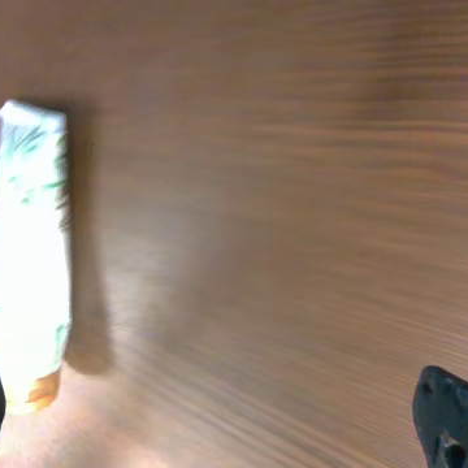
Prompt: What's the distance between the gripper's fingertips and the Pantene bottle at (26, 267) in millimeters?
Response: 217 mm

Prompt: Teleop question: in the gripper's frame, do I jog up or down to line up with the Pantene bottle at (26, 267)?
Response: down

